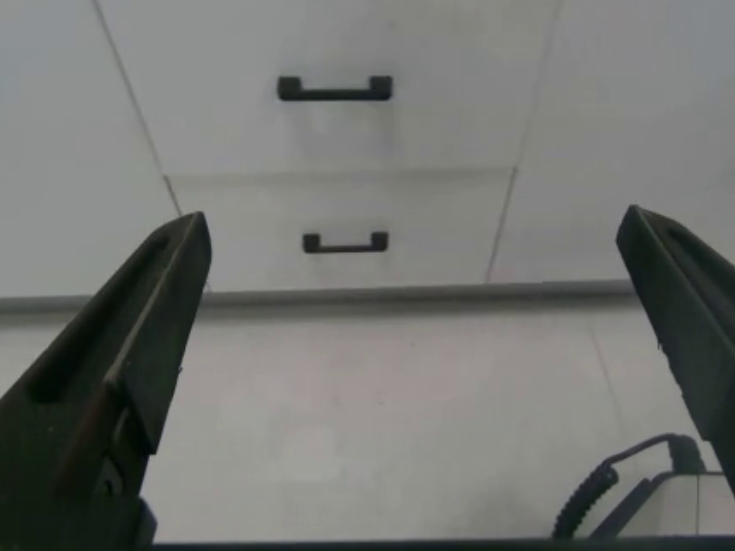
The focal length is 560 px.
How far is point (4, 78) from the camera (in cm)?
48.8
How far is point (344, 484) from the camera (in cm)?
70.2
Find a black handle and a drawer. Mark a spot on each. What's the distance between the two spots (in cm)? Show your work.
Black handle: pixel (292, 91), depth ≈ 49.4 cm
Drawer: pixel (430, 21), depth ≈ 46.4 cm
Offset in the image plane ≈ 12.9 cm
Depth offset = 49.4 - 46.4 = 3.0 cm
Total distance = √(offset in the image plane² + depth offset²) = √(12.9² + 3.0²) = 13.2 cm
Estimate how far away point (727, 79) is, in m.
0.532
